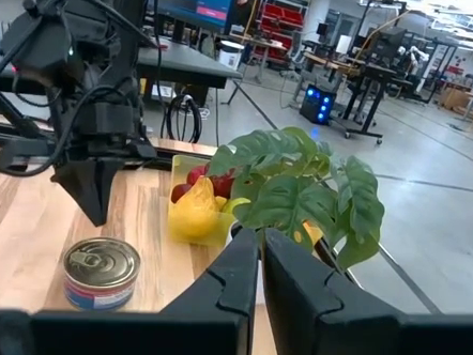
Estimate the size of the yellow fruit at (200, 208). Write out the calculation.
Physical span ~ 7.5 cm
Opposite edges: (179, 231), (213, 195)
Span in pixels = sqrt((213 - 179)**2 + (231 - 195)**2) = 50 px
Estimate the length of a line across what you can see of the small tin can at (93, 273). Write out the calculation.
Physical span ~ 7.2 cm
Opposite edges: (65, 273), (137, 273)
Span in pixels = 137 - 65 = 72 px
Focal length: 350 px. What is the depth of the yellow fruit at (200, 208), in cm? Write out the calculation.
Depth = focal length * physical span / span in pixels = 350 * 7.5 / 50 = 52.5 cm
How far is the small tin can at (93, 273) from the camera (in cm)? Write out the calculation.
Depth = focal length * physical span / span in pixels = 350 * 7.2 / 72 = 35.0 cm
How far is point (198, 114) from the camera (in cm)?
161.9
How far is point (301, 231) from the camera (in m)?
0.340
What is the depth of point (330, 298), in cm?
6.3
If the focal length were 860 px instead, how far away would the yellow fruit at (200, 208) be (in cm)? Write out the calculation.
Depth = focal length * physical span / span in pixels = 860 * 7.5 / 50 = 129.0 cm
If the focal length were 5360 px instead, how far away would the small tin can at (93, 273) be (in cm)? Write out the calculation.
Depth = focal length * physical span / span in pixels = 5360 * 7.2 / 72 = 536.0 cm
